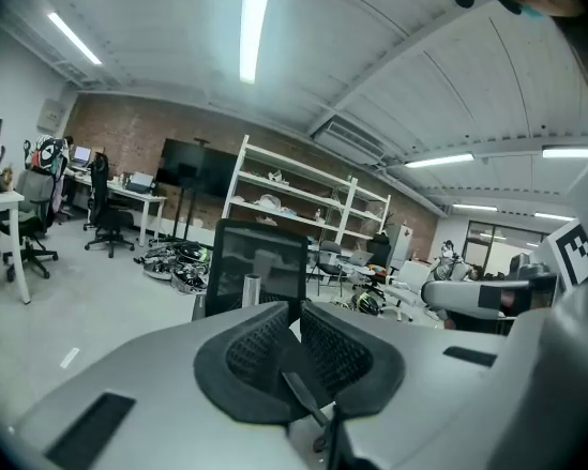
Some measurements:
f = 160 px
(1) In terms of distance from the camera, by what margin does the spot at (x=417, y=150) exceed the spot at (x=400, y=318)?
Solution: Around 51 cm.
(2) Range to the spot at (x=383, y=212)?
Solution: Around 344 cm.
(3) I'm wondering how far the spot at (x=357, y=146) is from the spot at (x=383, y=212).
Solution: Around 162 cm.
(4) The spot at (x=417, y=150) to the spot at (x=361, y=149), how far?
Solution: Around 123 cm.
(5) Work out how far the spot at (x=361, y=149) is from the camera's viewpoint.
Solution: Around 284 cm.
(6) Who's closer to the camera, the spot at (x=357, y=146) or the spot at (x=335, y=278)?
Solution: The spot at (x=357, y=146).
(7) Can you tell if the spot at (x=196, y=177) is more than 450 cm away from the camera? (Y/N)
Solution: N.
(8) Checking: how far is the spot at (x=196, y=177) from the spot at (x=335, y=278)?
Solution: Around 327 cm.
